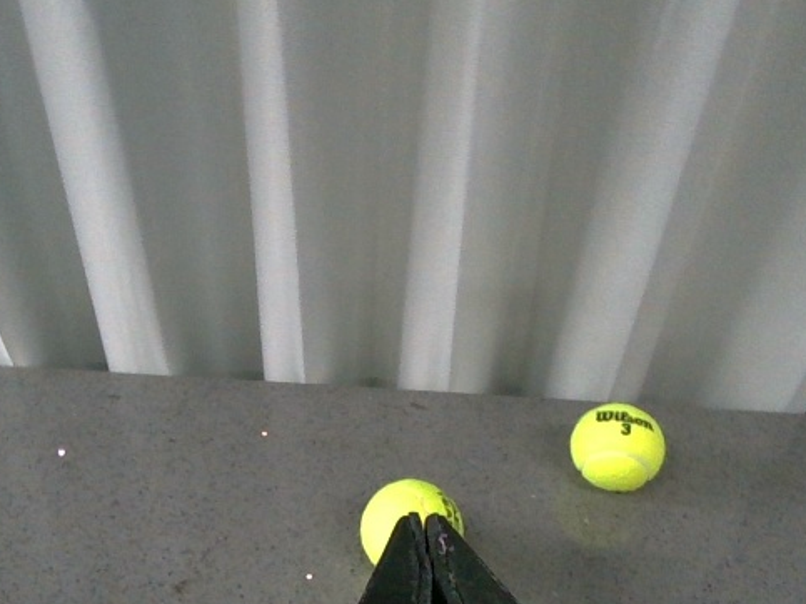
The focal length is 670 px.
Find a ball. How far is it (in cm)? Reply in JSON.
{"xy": [618, 441], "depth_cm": 50.2}
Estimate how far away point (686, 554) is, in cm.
48.4
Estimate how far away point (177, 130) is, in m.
0.537
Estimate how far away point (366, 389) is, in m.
0.652
